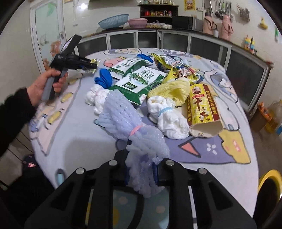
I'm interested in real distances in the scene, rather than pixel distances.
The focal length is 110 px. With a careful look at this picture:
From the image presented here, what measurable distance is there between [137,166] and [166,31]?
1895mm

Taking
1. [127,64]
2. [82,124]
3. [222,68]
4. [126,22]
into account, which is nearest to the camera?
[82,124]

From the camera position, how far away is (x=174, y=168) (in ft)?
0.23

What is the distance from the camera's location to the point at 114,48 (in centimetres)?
137.6

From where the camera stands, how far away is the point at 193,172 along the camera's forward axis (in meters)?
0.07

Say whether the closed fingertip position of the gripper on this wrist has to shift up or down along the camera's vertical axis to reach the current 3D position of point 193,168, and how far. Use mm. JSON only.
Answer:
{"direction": "down", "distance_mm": 34}

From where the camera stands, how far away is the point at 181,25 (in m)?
1.21

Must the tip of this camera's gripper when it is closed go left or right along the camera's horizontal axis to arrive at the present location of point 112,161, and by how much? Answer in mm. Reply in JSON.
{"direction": "left", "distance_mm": 24}

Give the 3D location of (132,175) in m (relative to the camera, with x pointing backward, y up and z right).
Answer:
(-0.082, -0.052, -0.007)

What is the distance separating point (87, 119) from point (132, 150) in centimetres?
13.4

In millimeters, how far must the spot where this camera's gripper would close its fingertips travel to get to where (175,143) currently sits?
55

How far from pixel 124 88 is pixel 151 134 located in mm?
132

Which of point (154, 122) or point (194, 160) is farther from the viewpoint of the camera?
point (154, 122)

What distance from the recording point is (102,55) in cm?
54.7

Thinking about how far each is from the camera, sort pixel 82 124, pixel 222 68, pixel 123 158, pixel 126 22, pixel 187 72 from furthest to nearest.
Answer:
1. pixel 126 22
2. pixel 222 68
3. pixel 187 72
4. pixel 82 124
5. pixel 123 158

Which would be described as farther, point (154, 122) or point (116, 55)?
point (116, 55)

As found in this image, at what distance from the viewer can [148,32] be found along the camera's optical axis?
57.01 inches

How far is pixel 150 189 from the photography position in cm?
8.7

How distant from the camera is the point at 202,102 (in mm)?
168

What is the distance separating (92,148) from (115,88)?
127mm

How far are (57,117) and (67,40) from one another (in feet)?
6.79

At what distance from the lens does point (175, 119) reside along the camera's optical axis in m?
0.15

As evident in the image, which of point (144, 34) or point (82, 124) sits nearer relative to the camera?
point (82, 124)

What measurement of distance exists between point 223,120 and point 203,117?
8.5cm

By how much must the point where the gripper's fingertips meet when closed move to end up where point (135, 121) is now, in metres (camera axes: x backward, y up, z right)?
(0.000, 0.027, -0.008)

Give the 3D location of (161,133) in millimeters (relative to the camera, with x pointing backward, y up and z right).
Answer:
(-114, -20, 21)

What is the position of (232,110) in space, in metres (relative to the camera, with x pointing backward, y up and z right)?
(-0.199, 0.011, 0.231)
